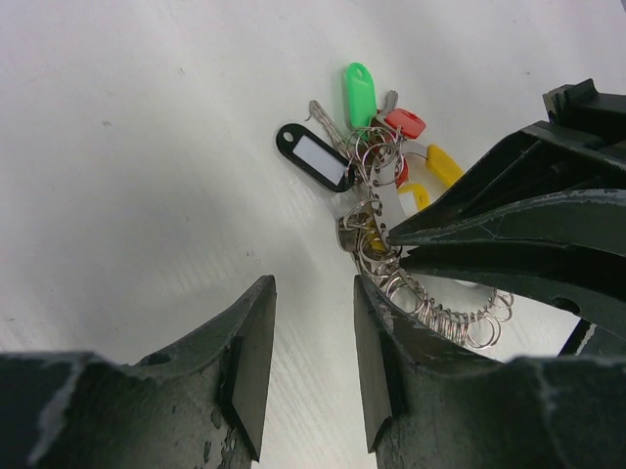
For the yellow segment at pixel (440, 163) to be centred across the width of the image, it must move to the left.
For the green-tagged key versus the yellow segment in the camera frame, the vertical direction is up.
